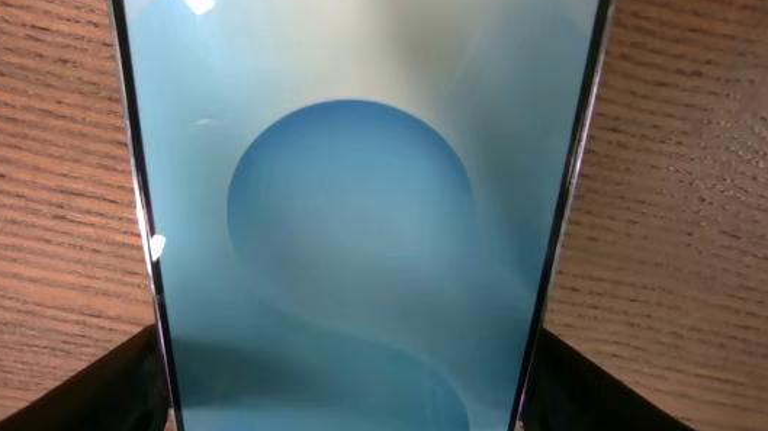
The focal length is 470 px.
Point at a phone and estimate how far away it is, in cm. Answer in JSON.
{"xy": [359, 58], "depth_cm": 6.6}
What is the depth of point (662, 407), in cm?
10.5
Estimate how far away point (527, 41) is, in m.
0.065
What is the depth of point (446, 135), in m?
0.070
